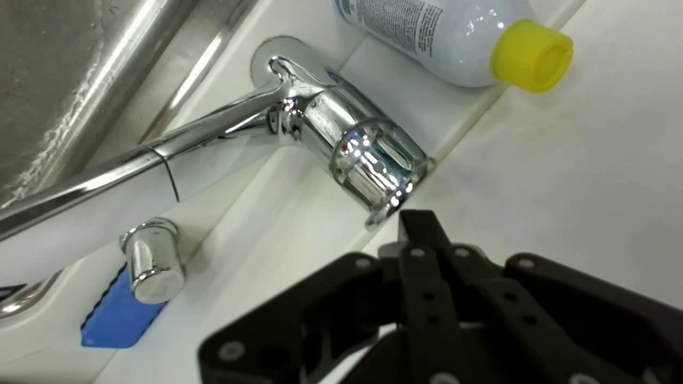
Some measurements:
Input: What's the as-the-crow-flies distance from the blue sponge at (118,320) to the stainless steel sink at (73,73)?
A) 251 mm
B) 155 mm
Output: A
